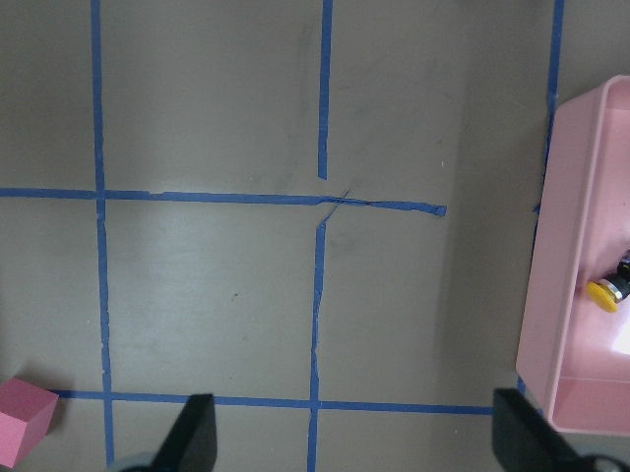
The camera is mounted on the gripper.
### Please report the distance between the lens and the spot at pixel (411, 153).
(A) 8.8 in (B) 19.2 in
B

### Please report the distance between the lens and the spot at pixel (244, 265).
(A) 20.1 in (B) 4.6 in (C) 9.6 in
A

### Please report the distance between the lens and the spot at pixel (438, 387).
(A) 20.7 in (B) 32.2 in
A

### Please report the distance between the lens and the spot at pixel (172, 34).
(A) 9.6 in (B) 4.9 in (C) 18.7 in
C

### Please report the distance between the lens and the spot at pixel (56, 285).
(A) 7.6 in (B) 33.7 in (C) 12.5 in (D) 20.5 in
D

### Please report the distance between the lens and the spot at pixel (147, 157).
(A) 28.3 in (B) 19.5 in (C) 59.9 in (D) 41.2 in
B

